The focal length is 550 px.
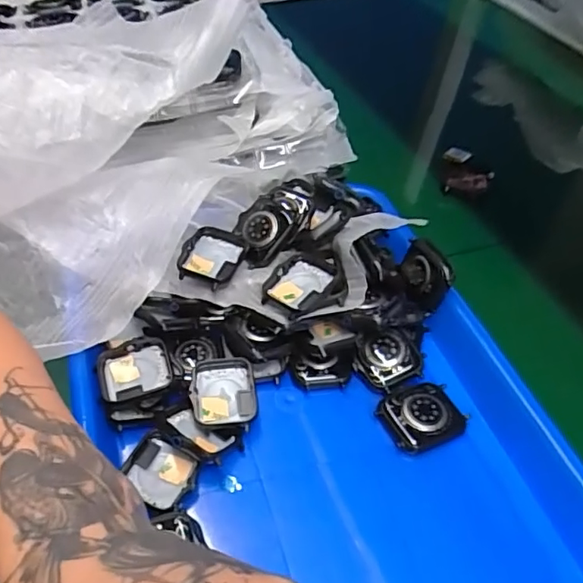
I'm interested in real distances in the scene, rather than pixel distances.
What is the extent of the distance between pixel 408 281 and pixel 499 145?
58.5 cm

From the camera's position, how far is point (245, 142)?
400 millimetres

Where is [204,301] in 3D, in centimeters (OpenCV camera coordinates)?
(-5.7, 0.7, 35.2)

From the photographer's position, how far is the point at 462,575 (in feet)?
0.918

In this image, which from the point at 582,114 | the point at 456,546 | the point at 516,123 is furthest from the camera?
the point at 516,123

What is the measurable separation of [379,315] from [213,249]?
117 mm

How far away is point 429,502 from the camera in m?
0.306

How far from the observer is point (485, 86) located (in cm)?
89.0

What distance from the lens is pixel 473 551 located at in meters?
0.287

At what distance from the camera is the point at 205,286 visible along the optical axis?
343 millimetres

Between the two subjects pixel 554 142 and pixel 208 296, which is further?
pixel 554 142

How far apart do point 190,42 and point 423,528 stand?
0.311m

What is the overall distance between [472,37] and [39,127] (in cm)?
71.0

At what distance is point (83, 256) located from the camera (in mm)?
347

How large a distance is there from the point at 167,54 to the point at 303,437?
9.72 inches

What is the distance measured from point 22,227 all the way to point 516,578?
13.57 inches

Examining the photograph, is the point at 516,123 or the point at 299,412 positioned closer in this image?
the point at 299,412

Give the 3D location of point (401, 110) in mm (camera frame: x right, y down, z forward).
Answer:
(172, -291, 928)

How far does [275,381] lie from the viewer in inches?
13.36

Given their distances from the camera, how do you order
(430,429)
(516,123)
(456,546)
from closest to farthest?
(456,546)
(430,429)
(516,123)

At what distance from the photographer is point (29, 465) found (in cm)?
17.6

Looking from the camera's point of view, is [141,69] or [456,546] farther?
[141,69]

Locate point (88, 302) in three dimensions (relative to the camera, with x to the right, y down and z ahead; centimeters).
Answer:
(-13.1, 0.7, 33.8)
